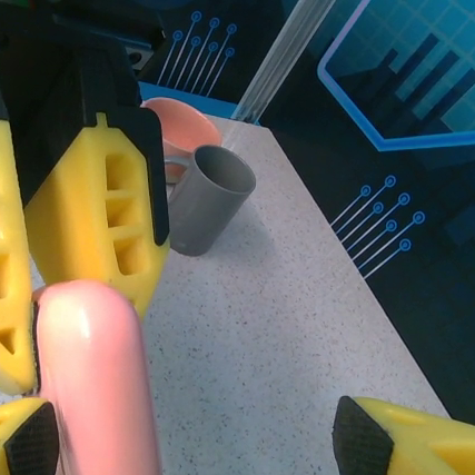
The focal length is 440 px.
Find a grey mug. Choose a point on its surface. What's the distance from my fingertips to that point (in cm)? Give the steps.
Where the fingertips would meet: pixel (196, 419), depth ≈ 9.3 cm
Grey mug: pixel (206, 187), depth ≈ 46.7 cm
Ahead = object depth - fingertip depth = 46.7 - 9.3 = 37.4 cm
Right of the fingertips ≈ 1.6 cm
Down from the fingertips ≈ -11.0 cm
Total distance = sqrt(ahead^2 + right^2 + down^2) = sqrt(37.4^2 + 1.6^2 + (-11.0)^2) = 39.0 cm
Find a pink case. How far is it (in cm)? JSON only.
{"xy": [90, 342], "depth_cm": 9.2}
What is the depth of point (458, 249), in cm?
57.2
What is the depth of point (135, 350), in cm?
9.5
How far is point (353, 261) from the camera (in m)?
0.707
